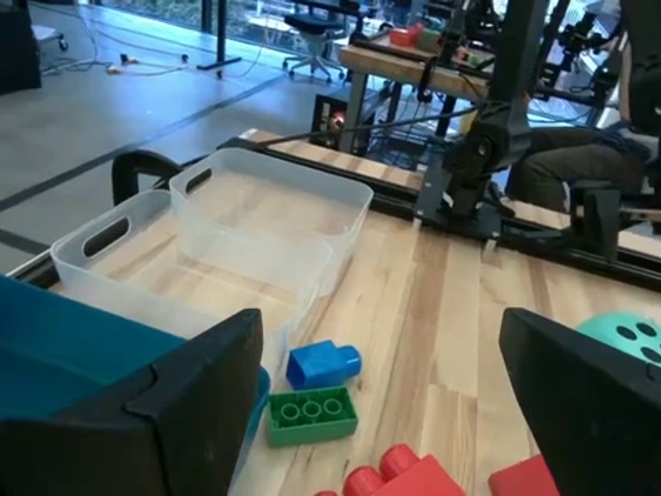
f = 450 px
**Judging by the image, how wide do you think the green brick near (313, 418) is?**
0.036 meters

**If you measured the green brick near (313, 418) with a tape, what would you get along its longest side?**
0.063 meters

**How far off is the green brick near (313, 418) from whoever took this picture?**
0.324 meters

